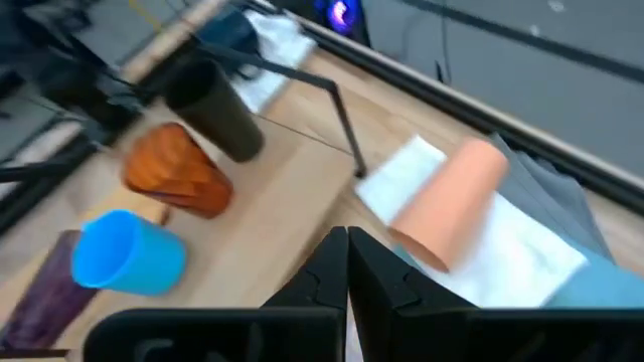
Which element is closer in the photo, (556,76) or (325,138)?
(325,138)

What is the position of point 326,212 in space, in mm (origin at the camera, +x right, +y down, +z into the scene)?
(9, 36, 400)

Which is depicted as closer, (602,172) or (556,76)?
(602,172)

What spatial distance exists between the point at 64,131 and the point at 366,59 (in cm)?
67.2

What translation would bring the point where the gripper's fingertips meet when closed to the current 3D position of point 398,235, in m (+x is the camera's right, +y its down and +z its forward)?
(0.079, 0.041, 0.257)

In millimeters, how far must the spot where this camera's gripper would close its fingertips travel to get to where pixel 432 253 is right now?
264

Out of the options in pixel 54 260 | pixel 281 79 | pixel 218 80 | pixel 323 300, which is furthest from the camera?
pixel 281 79

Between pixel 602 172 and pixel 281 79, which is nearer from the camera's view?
pixel 602 172

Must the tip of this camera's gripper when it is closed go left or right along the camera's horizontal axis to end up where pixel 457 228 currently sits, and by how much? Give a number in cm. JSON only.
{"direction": "right", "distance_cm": 12.4}

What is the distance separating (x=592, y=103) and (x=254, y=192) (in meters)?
1.48

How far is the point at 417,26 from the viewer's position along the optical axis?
68.52 inches

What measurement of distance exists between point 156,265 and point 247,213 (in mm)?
121

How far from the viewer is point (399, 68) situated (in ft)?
1.66

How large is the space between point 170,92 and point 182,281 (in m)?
0.23

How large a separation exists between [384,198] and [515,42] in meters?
1.53

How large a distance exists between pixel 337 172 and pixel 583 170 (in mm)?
275

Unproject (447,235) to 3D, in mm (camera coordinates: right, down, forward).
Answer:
(123, 51, 312)

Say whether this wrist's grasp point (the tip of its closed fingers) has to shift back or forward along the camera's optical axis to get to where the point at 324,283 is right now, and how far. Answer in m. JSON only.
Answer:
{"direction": "back", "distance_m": 0.042}

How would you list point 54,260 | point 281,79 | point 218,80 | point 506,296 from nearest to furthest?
point 506,296, point 218,80, point 54,260, point 281,79

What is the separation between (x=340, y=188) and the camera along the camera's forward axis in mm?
408

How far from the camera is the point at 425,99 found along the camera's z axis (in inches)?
18.65

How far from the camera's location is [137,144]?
375mm

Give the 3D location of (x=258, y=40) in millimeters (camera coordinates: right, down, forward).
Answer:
(-107, -249, 570)

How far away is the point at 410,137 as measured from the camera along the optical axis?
460 mm

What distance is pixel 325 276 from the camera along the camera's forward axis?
7.0cm

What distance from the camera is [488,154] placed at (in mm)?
341

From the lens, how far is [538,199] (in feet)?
1.18
